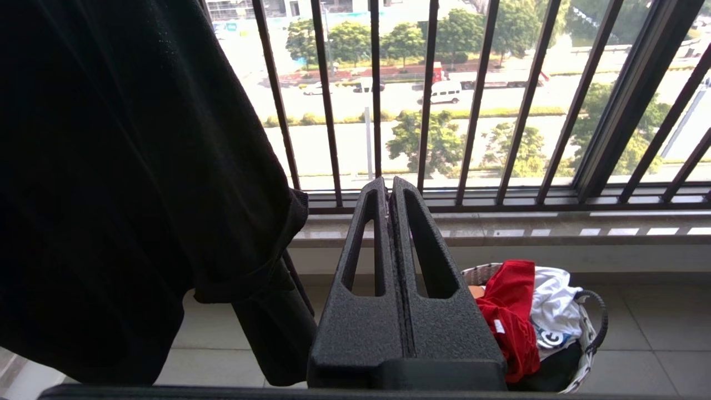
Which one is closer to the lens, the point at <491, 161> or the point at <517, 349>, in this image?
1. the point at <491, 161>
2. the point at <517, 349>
2. the point at <517, 349>

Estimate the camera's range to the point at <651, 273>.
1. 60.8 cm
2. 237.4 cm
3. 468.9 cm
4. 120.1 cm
4. 120.1 cm

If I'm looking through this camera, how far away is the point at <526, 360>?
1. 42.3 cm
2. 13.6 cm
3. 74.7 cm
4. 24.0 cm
3. 74.7 cm

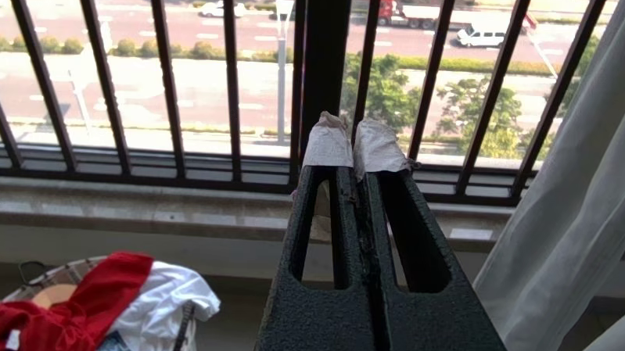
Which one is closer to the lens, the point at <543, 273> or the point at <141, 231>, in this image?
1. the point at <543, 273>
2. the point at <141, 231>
1. the point at <543, 273>

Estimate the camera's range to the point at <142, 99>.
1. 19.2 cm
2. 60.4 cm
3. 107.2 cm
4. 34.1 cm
3. 107.2 cm

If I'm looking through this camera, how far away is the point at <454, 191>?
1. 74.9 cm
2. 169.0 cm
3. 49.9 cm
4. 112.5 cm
4. 112.5 cm

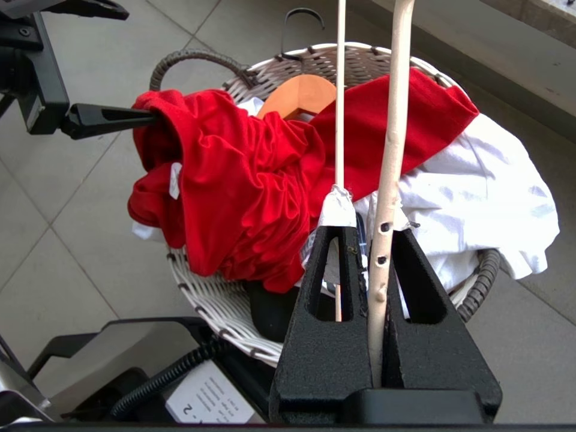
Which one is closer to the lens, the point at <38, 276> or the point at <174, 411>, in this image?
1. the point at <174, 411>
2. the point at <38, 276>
1. the point at <174, 411>

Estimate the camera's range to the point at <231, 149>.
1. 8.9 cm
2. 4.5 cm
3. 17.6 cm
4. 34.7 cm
4. 34.7 cm

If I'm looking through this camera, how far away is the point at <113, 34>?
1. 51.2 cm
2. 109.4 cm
2. 109.4 cm

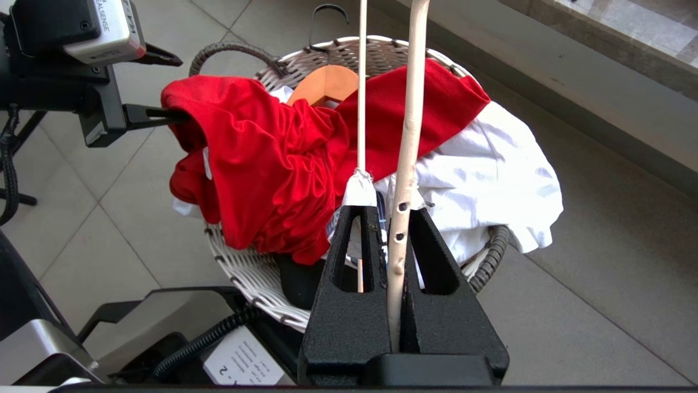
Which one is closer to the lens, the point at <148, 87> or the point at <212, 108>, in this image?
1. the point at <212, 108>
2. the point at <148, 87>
1. the point at <212, 108>

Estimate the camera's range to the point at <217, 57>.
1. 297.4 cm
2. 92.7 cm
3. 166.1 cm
2. 92.7 cm

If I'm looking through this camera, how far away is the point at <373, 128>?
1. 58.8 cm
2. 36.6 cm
2. 36.6 cm

